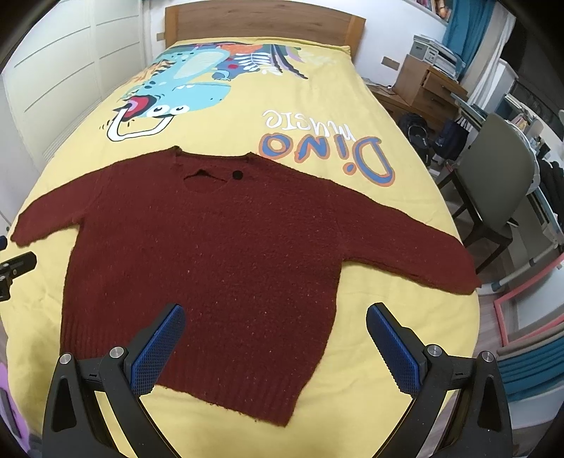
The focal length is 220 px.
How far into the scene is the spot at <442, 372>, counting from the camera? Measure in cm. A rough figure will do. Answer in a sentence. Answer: Measured from the camera, the spot at <442, 372> is 5 centimetres away.
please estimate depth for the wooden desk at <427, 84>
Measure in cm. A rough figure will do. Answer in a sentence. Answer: The range from the camera to the wooden desk at <427, 84> is 99 centimetres.
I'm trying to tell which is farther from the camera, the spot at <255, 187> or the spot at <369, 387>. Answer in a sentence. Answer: Of the spot at <255, 187> and the spot at <369, 387>, the more remote from the camera is the spot at <255, 187>.
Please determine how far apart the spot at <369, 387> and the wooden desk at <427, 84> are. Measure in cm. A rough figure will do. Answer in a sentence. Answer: distance from the spot at <369, 387> to the wooden desk at <427, 84> is roughly 183 centimetres
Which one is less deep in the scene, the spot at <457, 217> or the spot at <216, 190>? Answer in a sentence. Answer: When the spot at <457, 217> and the spot at <216, 190> are compared by distance to the camera, the closer is the spot at <216, 190>.
